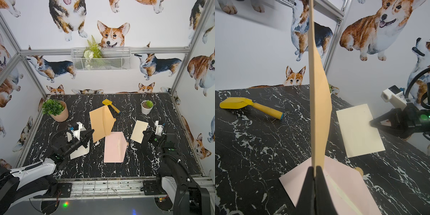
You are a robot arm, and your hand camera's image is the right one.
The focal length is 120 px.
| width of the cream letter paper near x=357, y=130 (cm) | 9.3 |
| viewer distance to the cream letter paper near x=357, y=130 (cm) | 35.2 |
